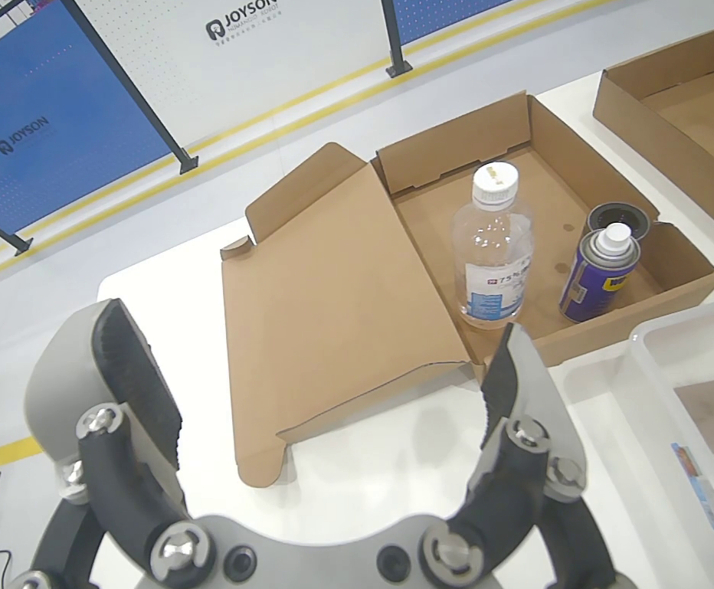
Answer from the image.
closer one (the point at x=533, y=456, the blue spray can at pixel x=597, y=270): The point at x=533, y=456
the point at x=619, y=186 range from camera: 0.40 m
camera depth of the point at x=406, y=204: 0.53 m
the point at x=21, y=145 depth (from camera): 1.98 m
depth reading for the point at x=327, y=73: 2.25 m
3D distance between the blue spray can at pixel x=597, y=270 and the point at x=619, y=186: 0.14 m
the point at x=67, y=269 camera range: 2.08 m
